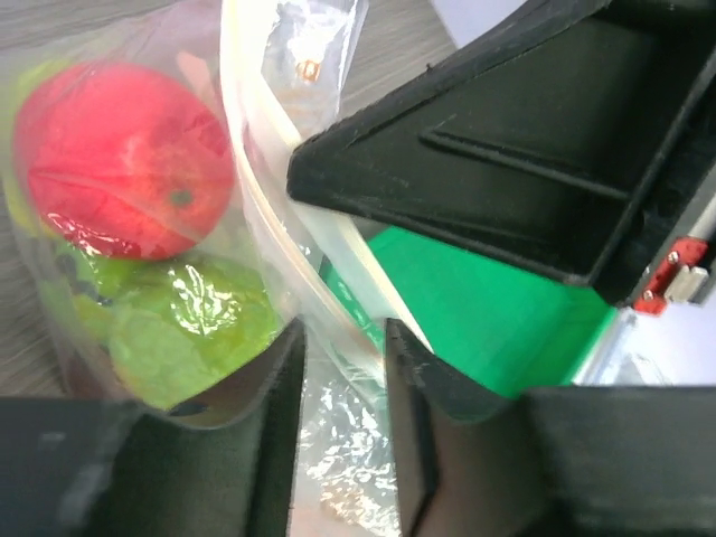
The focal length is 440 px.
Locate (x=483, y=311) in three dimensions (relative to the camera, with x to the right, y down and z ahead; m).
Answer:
(0.142, 0.046, 0.501)

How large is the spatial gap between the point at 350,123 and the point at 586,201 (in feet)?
0.203

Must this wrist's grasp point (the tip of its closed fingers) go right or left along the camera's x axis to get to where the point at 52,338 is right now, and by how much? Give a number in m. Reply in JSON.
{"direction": "left", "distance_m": 0.193}

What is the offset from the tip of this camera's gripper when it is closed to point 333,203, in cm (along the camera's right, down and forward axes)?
(-0.3, -3.6, -3.7)

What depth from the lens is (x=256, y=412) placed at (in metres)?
0.072

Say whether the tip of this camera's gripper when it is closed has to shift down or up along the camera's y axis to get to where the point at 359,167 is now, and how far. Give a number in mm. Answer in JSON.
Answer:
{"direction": "up", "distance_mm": 44}

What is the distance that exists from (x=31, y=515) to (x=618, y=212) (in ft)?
0.370

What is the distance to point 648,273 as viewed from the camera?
0.316 ft

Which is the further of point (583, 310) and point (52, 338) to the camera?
point (583, 310)

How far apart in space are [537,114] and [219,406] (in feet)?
0.306

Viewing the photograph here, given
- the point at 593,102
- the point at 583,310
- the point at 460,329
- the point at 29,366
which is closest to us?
the point at 593,102

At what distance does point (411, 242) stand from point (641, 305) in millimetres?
360

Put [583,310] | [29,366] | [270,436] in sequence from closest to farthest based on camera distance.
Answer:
[270,436] → [29,366] → [583,310]

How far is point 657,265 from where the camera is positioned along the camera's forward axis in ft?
0.313

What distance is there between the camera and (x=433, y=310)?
459 millimetres

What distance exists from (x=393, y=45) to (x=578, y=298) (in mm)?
401

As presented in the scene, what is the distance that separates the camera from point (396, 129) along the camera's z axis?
0.104 m

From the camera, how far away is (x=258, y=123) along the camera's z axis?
117mm

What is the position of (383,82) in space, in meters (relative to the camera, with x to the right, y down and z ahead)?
(0.027, -0.208, 0.483)

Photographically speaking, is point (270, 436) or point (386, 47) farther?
point (386, 47)

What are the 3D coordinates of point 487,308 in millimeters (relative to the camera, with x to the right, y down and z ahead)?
(147, 43, 505)

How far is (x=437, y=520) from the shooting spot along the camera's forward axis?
2.84 inches

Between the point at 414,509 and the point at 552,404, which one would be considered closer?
the point at 552,404

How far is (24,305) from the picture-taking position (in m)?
0.272

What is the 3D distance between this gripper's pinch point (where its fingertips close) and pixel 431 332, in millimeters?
315

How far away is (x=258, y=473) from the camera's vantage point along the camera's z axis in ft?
0.223
